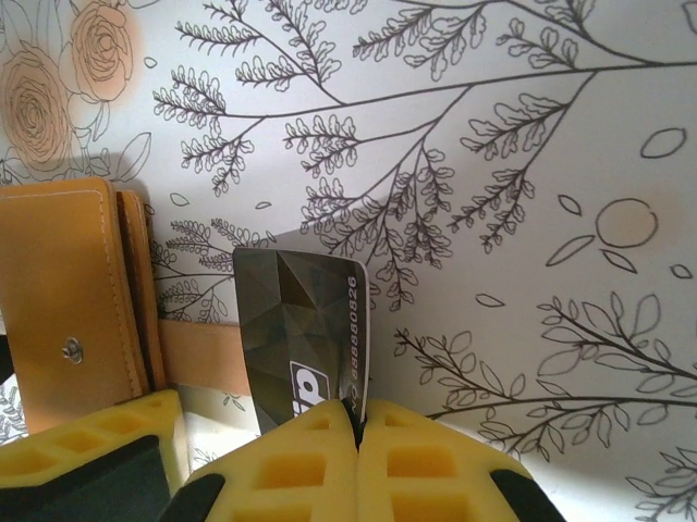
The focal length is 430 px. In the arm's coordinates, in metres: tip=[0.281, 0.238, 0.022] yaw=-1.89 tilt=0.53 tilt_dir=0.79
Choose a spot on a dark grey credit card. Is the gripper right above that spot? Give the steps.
Dark grey credit card: pixel (301, 338)
Going straight down, the gripper lands at: (380, 395)
Offset right in the image ≈ -0.016 m
Offset up in the image ≈ 0.016 m
Image right, in the arm's axes = (cos(yaw), sin(yaw)) = (cos(-1.89), sin(-1.89)) = (-0.314, -0.949)
Image up, in the arm's axes = (-sin(yaw), cos(yaw)) = (0.949, -0.314)
Move = offset right × image right + offset up × image up = -0.016 × (-0.314, -0.949) + 0.016 × (0.949, -0.314) = (0.020, 0.010) m
New position = tip + move = (0.281, 0.238) + (0.020, 0.010) = (0.301, 0.248) m
Length of the move = √(0.020² + 0.010²) = 0.022 m
Lined up (within 0.02 m)? 0.022 ≥ 0.02, so no
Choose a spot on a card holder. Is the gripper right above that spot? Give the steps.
Card holder: pixel (66, 295)
Going straight down, the gripper lands at: (380, 395)
Offset right in the image ≈ -0.097 m
Offset up in the image ≈ 0.019 m
Image right, in the arm's axes = (cos(yaw), sin(yaw)) = (cos(-1.89), sin(-1.89)) = (-0.314, -0.949)
Image up, in the arm's axes = (-sin(yaw), cos(yaw)) = (0.949, -0.314)
Move = offset right × image right + offset up × image up = -0.097 × (-0.314, -0.949) + 0.019 × (0.949, -0.314) = (0.048, 0.086) m
New position = tip + move = (0.281, 0.238) + (0.048, 0.086) = (0.329, 0.324) m
Length of the move = √(0.048² + 0.086²) = 0.098 m
Lined up (within 0.02 m)? 0.098 ≥ 0.02, so no
